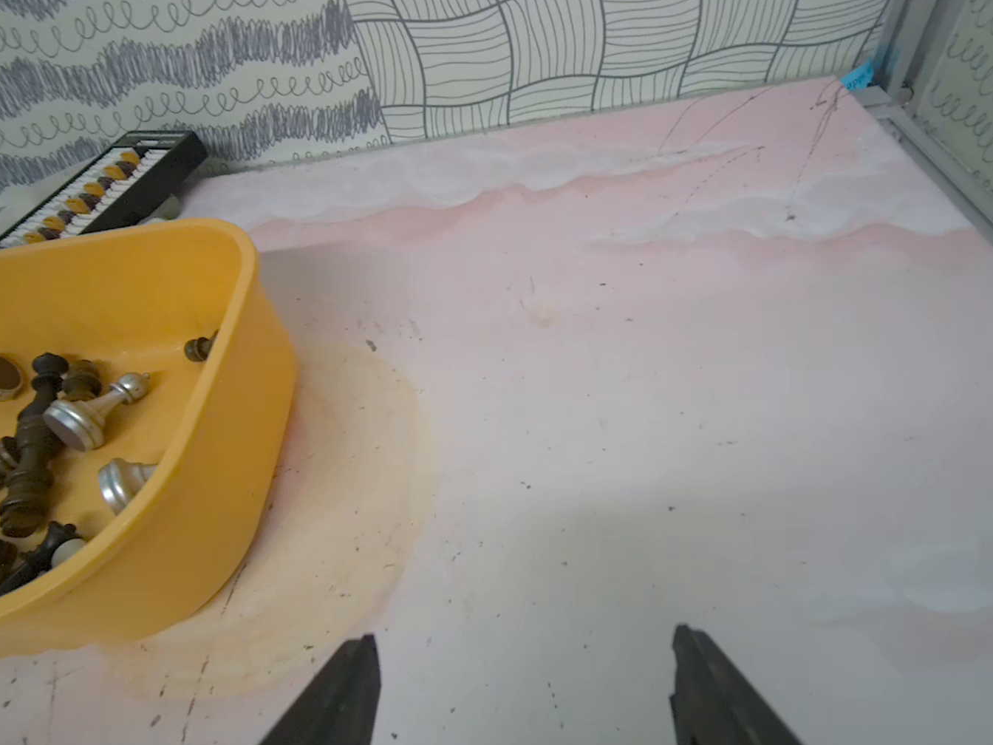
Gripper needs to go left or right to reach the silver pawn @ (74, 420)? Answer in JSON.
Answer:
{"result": "left"}
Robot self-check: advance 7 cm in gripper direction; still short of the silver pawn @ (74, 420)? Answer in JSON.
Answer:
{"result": true}
